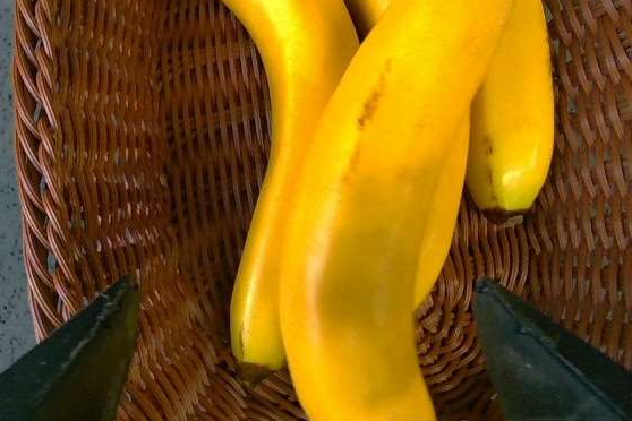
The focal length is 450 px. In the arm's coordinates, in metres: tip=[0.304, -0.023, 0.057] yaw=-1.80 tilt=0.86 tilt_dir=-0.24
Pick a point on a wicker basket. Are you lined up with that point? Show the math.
Wicker basket: at (142, 120)
Going straight down, the gripper lands at: (295, 300)
Error right in the image ≈ -0.062 m
Error up in the image ≈ 0.077 m
Image right, in the arm's axes = (cos(yaw), sin(yaw)) = (cos(-1.80), sin(-1.80)) = (-0.227, -0.974)
Image up, in the arm's axes = (-sin(yaw), cos(yaw)) = (0.974, -0.227)
Move = error right × image right + error up × image up = -0.062 × (-0.227, -0.974) + 0.077 × (0.974, -0.227) = (0.089, 0.043) m
Target = tip + move = (0.304, -0.023) + (0.089, 0.043) = (0.393, 0.020) m
Length of the move = √(0.089² + 0.043²) = 0.099 m
Lined up (within 0.02 m)? 0.099 ≥ 0.02, so no
